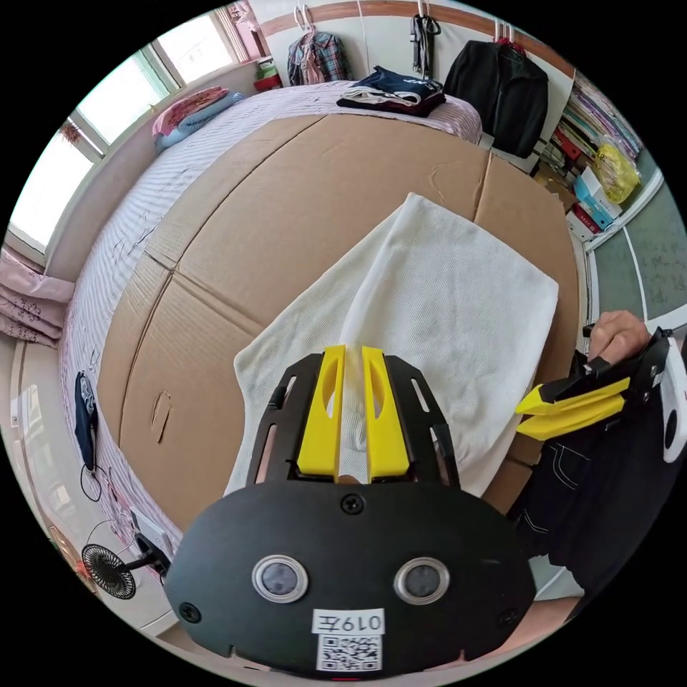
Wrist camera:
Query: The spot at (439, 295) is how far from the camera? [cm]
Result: 31
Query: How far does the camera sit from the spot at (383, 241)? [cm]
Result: 34
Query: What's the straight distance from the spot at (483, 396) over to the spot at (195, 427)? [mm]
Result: 562
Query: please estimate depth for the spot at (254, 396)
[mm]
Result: 318
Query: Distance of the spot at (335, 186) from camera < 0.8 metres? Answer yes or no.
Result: Yes
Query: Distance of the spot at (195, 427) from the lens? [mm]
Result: 347
